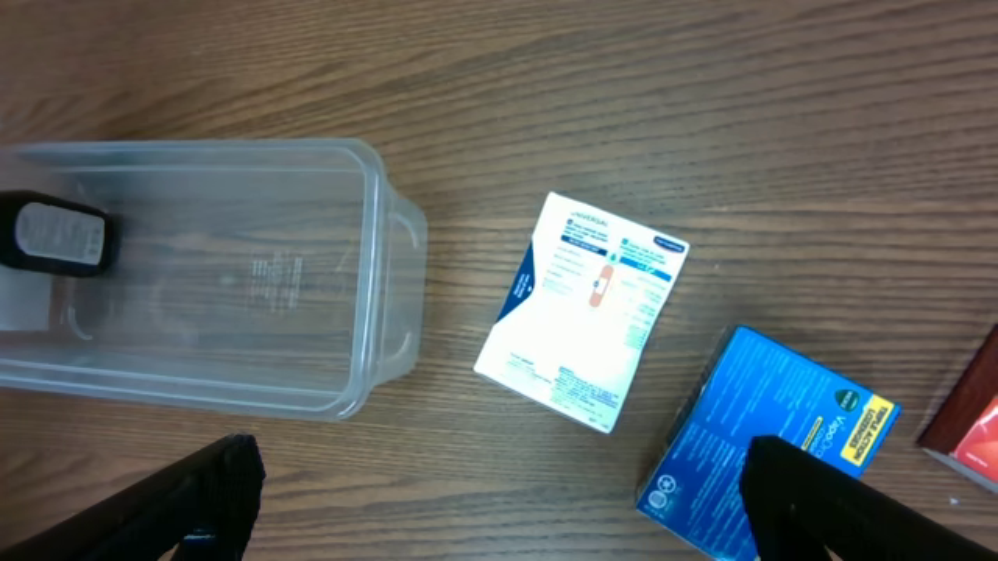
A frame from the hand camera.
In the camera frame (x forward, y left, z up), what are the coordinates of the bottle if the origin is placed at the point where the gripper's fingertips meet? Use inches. (9.8, 11.8, 2.6)
